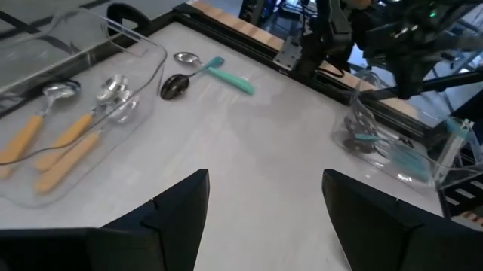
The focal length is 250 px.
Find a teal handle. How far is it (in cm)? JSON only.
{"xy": [235, 81], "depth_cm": 54.2}
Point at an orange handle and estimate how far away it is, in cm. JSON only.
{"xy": [47, 160], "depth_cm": 31.6}
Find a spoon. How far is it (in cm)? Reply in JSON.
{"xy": [186, 57], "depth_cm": 55.3}
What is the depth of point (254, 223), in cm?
35.4
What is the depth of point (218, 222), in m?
0.339
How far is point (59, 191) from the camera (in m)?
0.303
